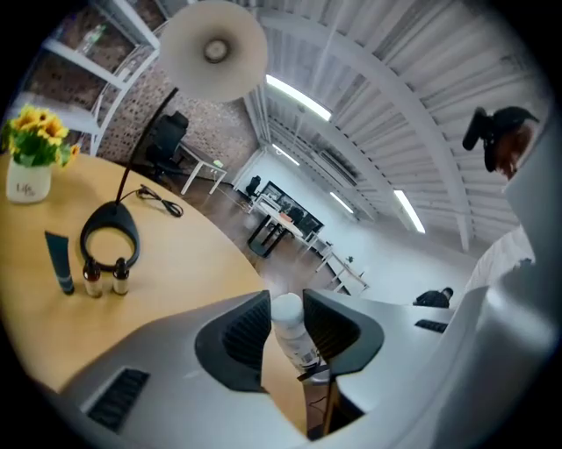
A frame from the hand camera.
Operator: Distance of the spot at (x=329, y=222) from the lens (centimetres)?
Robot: The spot at (x=329, y=222) appears at a camera distance of 535.8 centimetres.
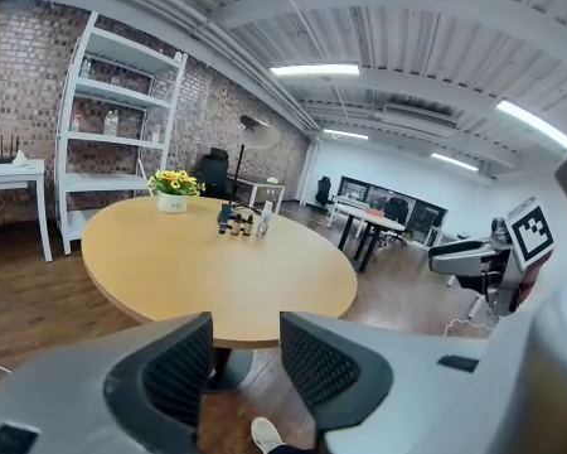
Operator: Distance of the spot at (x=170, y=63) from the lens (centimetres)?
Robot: The spot at (x=170, y=63) appears at a camera distance of 125.2 centimetres.
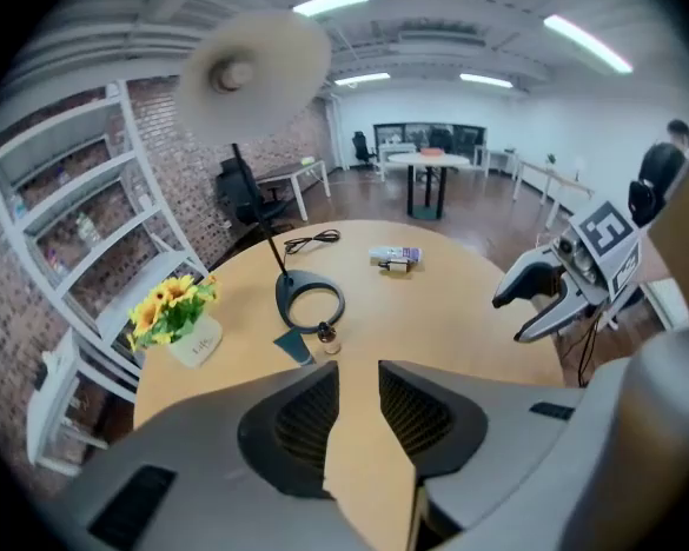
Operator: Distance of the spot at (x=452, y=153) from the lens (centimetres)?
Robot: The spot at (x=452, y=153) appears at a camera distance of 368.4 centimetres.
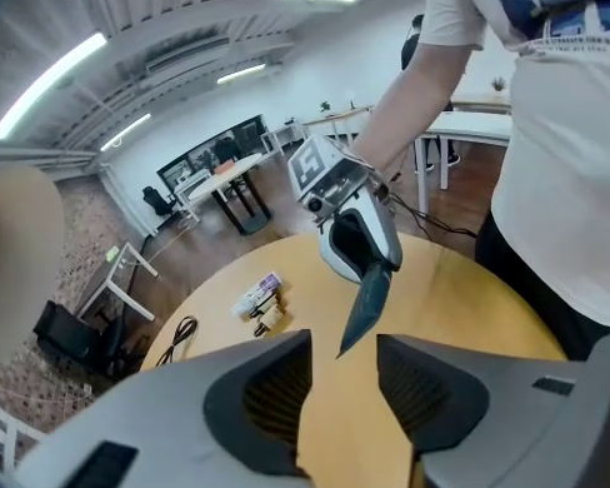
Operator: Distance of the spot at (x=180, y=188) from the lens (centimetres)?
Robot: The spot at (x=180, y=188) appears at a camera distance of 371.5 centimetres.
